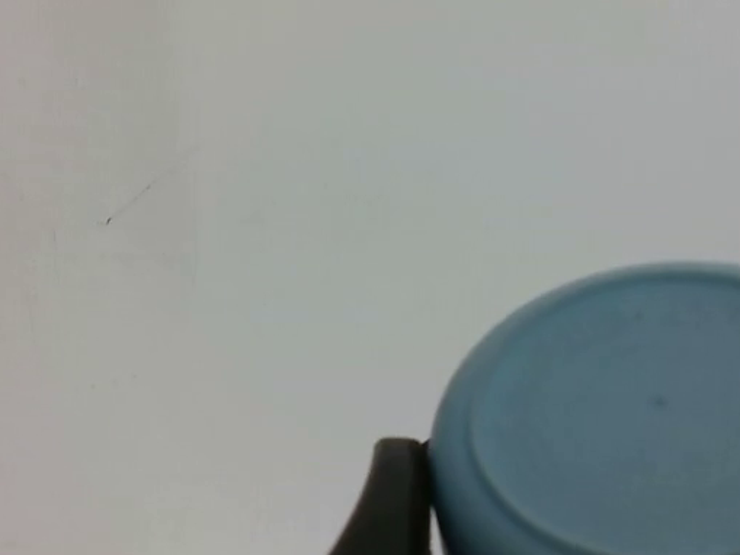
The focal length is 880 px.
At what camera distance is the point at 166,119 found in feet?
1.764

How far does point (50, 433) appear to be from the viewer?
58.0 centimetres

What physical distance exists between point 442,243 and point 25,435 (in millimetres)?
302

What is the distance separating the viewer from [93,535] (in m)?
0.586

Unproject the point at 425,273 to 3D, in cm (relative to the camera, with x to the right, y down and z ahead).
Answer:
(3.3, -0.2, 52.8)

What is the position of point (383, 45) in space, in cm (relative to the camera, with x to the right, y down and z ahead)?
(0.8, -13.4, 51.2)

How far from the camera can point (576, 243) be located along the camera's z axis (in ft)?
1.683

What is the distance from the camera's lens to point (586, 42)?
0.496m

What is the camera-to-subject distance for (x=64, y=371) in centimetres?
57.2

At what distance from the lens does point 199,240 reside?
1.790 feet

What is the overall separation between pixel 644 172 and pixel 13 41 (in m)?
0.384

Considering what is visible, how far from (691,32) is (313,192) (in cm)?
22.9

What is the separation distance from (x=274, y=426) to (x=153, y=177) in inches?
6.77

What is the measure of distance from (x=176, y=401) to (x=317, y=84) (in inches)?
8.59

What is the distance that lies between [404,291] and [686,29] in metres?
0.214

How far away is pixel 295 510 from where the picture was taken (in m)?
0.564

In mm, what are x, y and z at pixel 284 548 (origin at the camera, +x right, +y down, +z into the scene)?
(-55, 174, 568)

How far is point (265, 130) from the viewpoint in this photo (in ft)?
1.738
